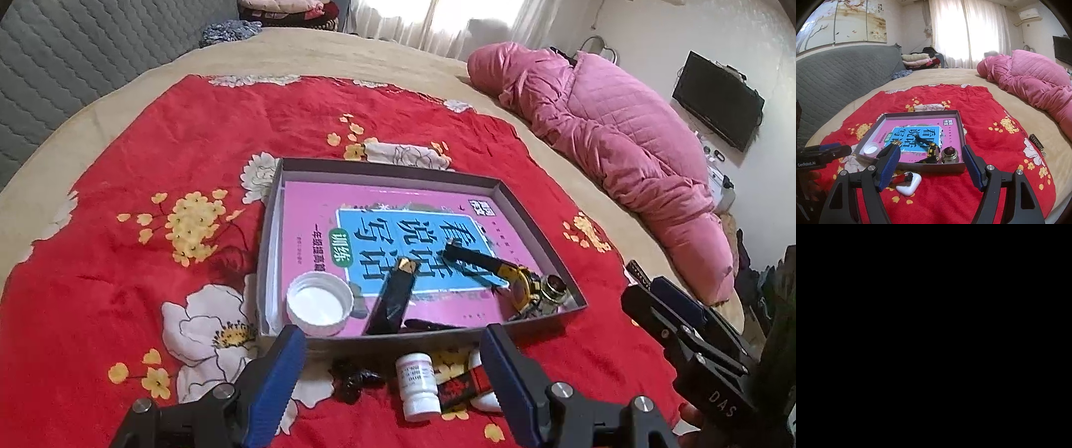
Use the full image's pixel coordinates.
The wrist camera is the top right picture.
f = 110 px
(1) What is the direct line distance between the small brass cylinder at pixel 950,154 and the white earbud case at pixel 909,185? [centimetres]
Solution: Looks like 10.8 centimetres.
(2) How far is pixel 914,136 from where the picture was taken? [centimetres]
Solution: The depth is 32.7 centimetres.
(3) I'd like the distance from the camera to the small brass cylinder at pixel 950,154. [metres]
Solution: Roughly 0.212 metres from the viewpoint.
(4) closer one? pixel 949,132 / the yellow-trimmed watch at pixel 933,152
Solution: It looks like the yellow-trimmed watch at pixel 933,152 is nearer.
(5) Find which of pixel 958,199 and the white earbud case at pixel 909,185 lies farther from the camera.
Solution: The white earbud case at pixel 909,185 is farther.
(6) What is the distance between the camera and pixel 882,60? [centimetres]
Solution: Roughly 117.9 centimetres.
